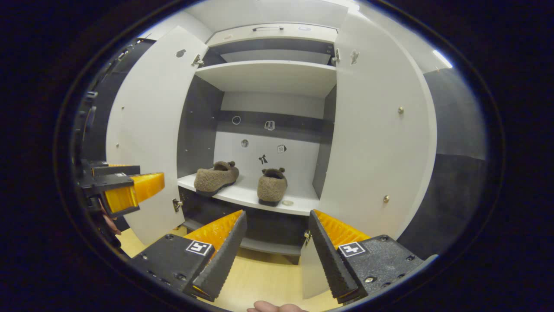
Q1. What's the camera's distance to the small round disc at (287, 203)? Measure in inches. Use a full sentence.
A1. The estimated depth of the small round disc at (287, 203) from the camera is 14.5 in.

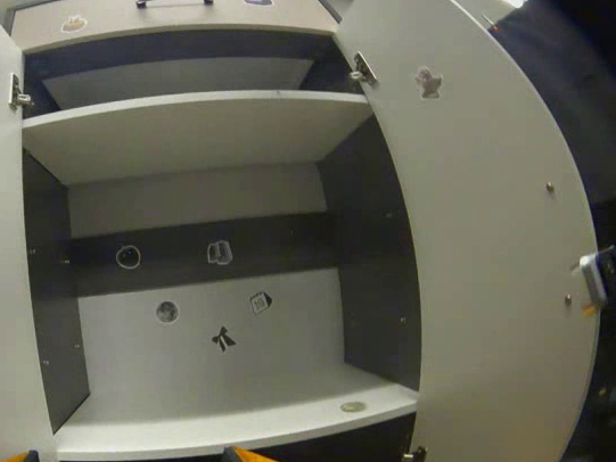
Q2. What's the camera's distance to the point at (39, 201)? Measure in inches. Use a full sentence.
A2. The estimated depth of the point at (39, 201) from the camera is 15.2 in.

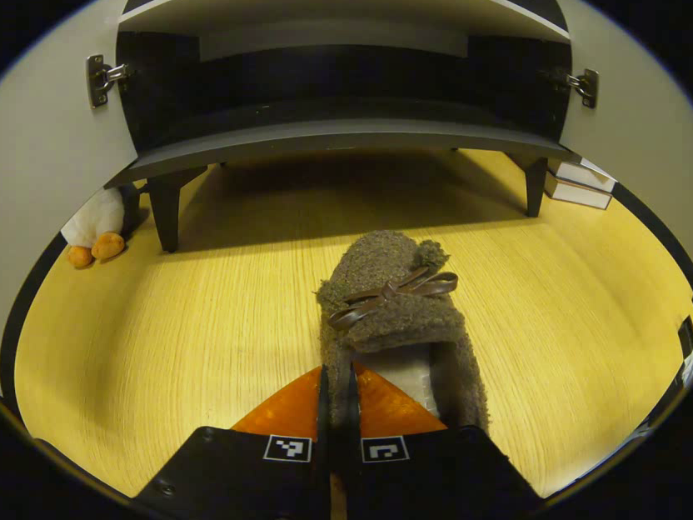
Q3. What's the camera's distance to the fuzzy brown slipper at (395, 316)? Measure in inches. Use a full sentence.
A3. The estimated depth of the fuzzy brown slipper at (395, 316) from the camera is 4.8 in.

